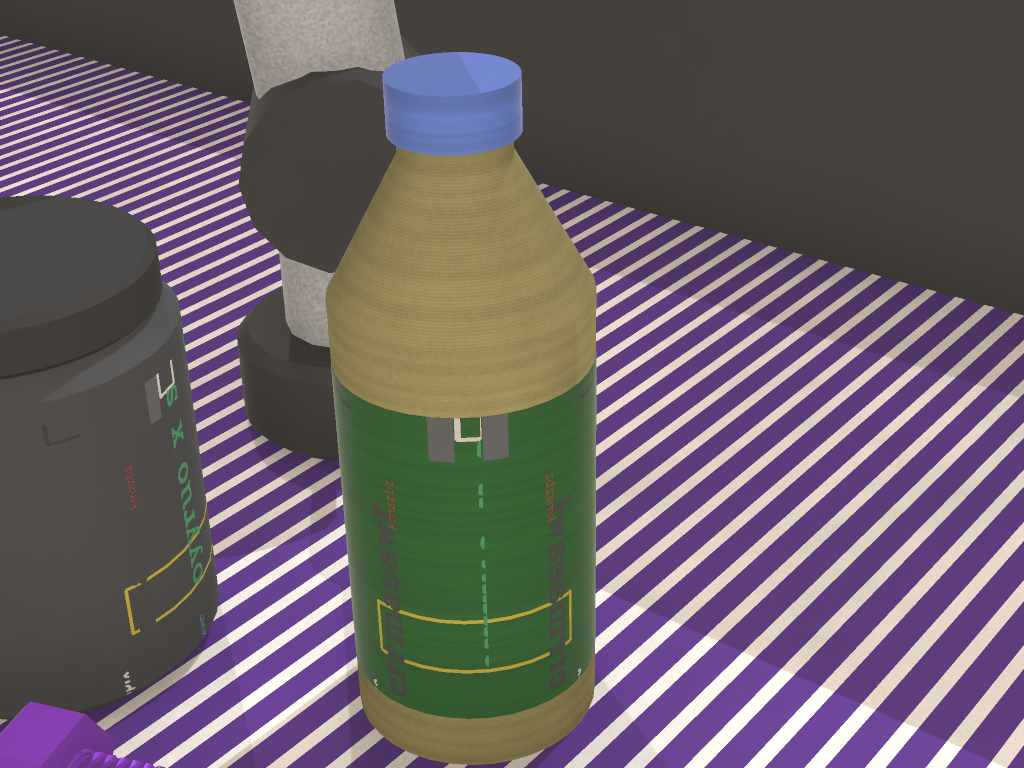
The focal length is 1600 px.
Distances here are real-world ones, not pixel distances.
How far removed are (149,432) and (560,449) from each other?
105 millimetres

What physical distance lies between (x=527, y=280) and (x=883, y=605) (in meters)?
0.170

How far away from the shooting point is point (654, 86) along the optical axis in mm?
679

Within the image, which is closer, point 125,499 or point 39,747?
point 39,747

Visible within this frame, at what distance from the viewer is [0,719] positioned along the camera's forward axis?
0.419 meters

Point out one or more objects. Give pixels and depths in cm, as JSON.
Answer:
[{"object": "bottle", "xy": [466, 429], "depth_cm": 35.2}]

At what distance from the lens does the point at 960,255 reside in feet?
2.034

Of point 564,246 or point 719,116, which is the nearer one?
point 564,246

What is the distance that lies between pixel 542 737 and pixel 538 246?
0.425 feet

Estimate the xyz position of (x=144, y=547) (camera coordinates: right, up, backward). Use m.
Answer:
(-0.093, -0.041, -0.404)

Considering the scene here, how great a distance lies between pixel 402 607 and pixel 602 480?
0.474 ft

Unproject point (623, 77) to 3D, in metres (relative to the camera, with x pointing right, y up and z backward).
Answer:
(0.048, 0.132, -0.687)

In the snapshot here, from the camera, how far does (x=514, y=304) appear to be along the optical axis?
345 mm

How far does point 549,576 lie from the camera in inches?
14.95

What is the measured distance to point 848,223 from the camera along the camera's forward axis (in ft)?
2.119

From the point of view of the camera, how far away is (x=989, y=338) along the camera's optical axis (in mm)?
592

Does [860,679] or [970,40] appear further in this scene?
[970,40]

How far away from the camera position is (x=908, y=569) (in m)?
0.468
